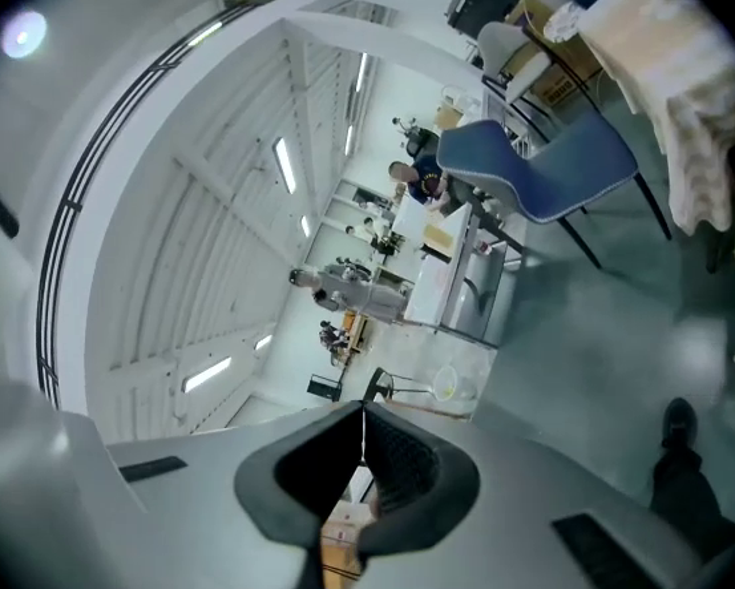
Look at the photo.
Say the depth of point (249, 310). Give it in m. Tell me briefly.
Looking through the camera, point (249, 310) is about 3.798 m away.
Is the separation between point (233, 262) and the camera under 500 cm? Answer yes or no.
Yes.
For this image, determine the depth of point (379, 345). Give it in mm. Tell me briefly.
Relative to the camera, point (379, 345) sits at a depth of 3783 mm.
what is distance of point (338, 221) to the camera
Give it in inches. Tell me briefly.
In this image, the depth of point (338, 221) is roughly 185.8 in.
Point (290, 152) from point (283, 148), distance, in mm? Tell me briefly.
The 3D distance between point (290, 152) and point (283, 148) comes to 1048 mm.
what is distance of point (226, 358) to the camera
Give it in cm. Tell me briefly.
Point (226, 358) is at a depth of 264.3 cm.
